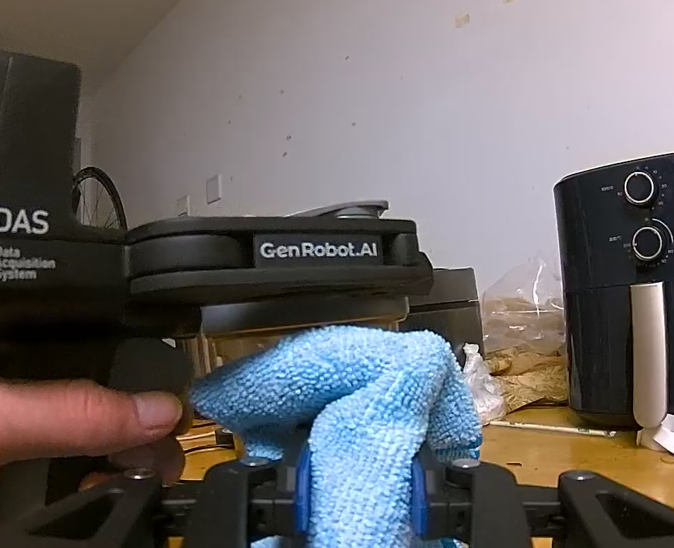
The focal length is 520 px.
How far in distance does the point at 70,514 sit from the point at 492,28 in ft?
3.970

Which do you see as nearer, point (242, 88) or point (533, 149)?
point (533, 149)

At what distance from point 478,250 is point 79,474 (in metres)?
1.035

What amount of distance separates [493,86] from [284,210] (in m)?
0.717

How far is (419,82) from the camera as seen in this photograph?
119.6 cm

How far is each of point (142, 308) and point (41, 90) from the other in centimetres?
7.1

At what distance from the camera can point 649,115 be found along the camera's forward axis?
32.34 inches

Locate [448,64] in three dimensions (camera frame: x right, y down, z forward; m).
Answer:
(0.255, -0.490, 1.133)

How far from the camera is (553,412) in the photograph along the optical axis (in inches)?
24.68

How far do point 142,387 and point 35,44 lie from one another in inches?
102.42

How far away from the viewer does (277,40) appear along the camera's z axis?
1554 mm

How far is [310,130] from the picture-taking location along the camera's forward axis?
145.0 cm

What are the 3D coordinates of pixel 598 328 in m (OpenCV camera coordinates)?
(0.277, 0.054, 0.506)

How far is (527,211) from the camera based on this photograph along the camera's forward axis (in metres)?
1.012

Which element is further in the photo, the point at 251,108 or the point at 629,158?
the point at 251,108

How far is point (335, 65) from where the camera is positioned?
54.48 inches

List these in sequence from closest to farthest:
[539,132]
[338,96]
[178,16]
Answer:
[539,132]
[338,96]
[178,16]

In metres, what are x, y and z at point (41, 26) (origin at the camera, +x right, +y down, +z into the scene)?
(-1.351, -1.153, 1.925)

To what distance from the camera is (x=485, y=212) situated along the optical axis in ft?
3.547

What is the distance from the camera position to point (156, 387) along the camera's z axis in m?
0.172

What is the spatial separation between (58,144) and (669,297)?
0.511 metres

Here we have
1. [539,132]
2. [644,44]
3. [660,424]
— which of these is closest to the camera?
[660,424]

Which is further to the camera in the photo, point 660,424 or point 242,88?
point 242,88
